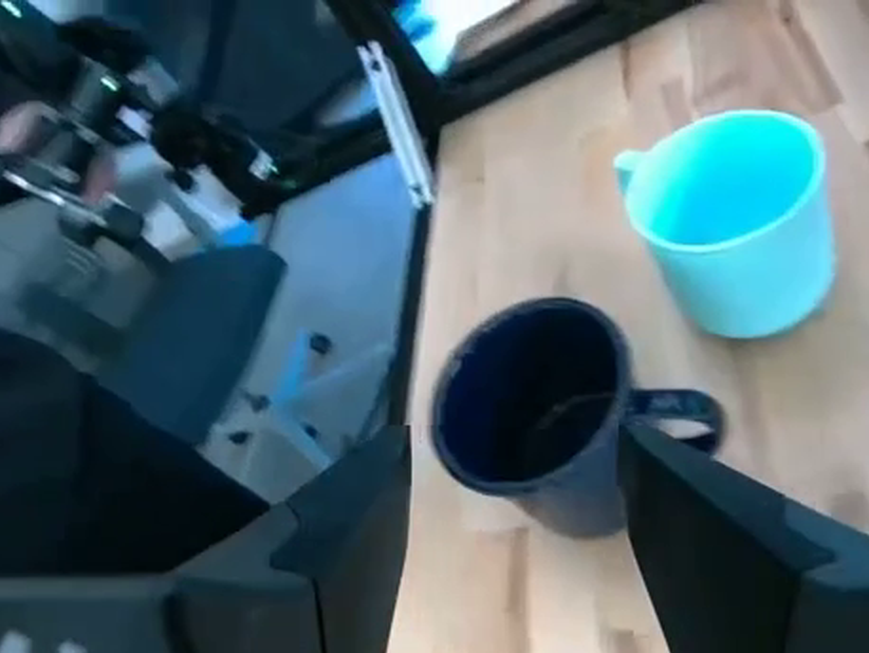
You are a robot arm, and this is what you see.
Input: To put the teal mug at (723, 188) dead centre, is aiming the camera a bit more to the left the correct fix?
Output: No
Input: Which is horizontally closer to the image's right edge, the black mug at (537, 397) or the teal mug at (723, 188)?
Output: The teal mug
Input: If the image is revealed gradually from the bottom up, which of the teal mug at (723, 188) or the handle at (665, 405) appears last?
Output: The teal mug
